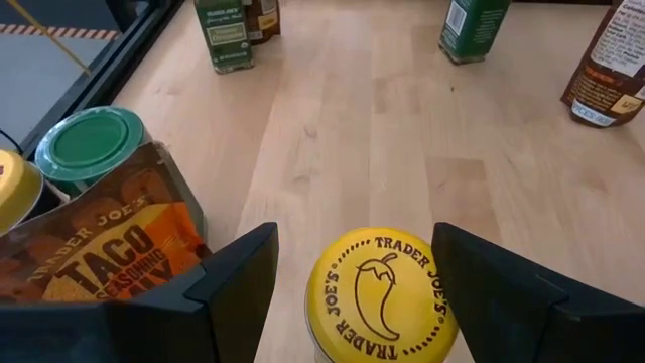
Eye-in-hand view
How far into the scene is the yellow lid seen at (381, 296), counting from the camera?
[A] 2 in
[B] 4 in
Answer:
[B] 4 in
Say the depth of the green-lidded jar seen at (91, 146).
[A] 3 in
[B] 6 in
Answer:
[B] 6 in
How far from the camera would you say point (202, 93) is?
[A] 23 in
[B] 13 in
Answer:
[B] 13 in
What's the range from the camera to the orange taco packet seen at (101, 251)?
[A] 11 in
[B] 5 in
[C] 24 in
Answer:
[B] 5 in
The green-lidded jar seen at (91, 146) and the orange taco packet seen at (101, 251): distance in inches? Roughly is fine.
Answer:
2 in
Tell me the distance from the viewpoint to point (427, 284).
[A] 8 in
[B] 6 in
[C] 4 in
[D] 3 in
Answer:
[C] 4 in
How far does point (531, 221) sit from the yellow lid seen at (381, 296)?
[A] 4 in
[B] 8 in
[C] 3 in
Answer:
[B] 8 in
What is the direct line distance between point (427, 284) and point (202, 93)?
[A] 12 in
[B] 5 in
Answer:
[A] 12 in
